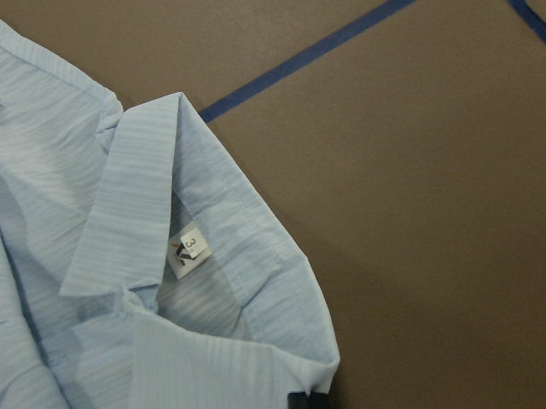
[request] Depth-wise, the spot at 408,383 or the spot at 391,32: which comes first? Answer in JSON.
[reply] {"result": "spot at 408,383"}
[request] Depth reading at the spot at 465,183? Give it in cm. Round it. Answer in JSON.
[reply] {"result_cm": 22}
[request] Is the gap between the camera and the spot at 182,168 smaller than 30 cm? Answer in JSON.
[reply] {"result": true}
